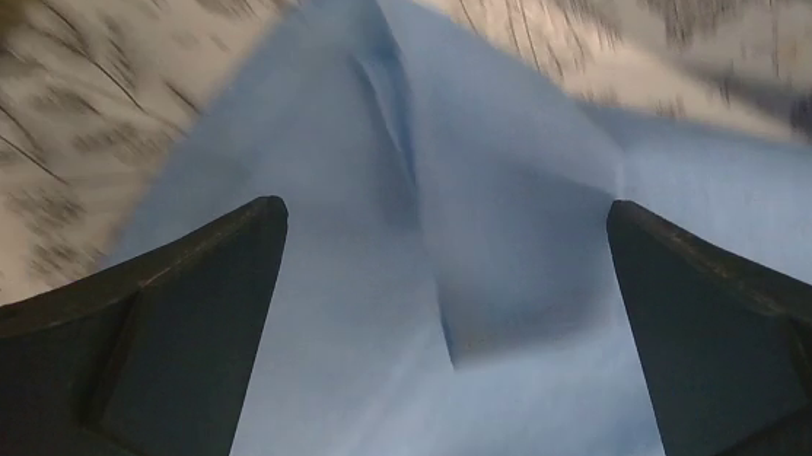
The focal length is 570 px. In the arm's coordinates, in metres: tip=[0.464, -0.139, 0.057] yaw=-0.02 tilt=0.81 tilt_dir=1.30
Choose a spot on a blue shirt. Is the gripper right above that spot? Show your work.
Blue shirt: at (492, 228)
Going straight down, the gripper lands at: (421, 192)
Offset right in the image ≈ 0.023 m
Offset up in the image ≈ -0.013 m
Image right, in the arm's axes = (cos(yaw), sin(yaw)) = (cos(-0.02), sin(-0.02)) = (1.000, -0.020)
Image up, in the arm's axes = (-sin(yaw), cos(yaw)) = (0.020, 1.000)
Move = offset right × image right + offset up × image up = 0.023 × (1.000, -0.020) + (-0.013) × (0.020, 1.000) = (0.023, -0.013) m
Target = tip + move = (0.464, -0.139) + (0.023, -0.013) = (0.487, -0.152) m
Distance to move = √(0.023² + (-0.013)²) = 0.026 m
Lined up (within 0.02 m)? 0.026 ≥ 0.02, so no
